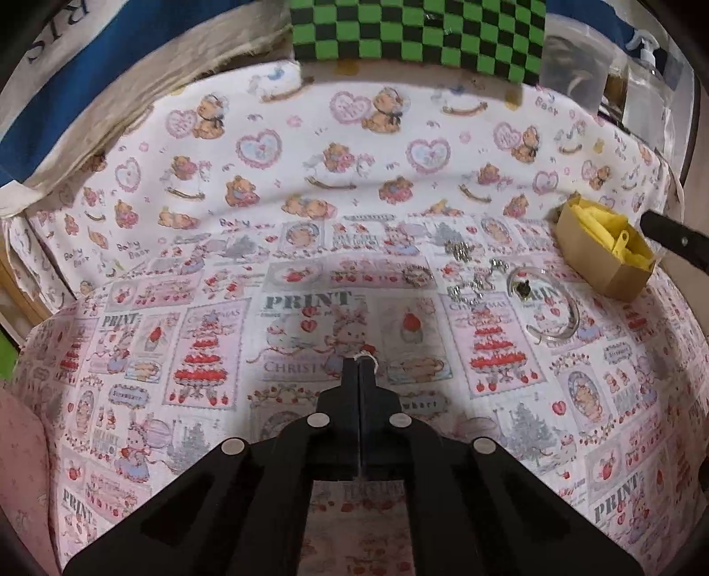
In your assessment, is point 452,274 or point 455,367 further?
point 452,274

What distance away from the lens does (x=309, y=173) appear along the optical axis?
196mm

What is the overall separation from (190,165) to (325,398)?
0.681 feet

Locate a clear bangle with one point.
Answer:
(550, 306)

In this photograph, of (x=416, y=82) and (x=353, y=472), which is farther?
(x=416, y=82)

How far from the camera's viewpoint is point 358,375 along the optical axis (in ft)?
0.347

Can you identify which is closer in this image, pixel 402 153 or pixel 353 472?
pixel 353 472

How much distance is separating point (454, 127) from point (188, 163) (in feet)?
0.707

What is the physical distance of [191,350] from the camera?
14.5cm

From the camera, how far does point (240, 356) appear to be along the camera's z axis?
0.460 ft

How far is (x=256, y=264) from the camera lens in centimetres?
19.4

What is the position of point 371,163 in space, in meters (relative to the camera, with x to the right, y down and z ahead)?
(0.015, -0.103, 0.194)

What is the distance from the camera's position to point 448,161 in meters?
0.193

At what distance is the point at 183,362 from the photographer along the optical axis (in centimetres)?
14.0

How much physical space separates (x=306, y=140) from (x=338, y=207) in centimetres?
6.9

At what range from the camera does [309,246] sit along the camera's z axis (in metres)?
0.206

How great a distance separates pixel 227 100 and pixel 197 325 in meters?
0.162

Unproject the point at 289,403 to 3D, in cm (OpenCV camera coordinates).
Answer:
(-3.1, 5.2, 12.3)

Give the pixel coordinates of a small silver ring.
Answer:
(367,354)
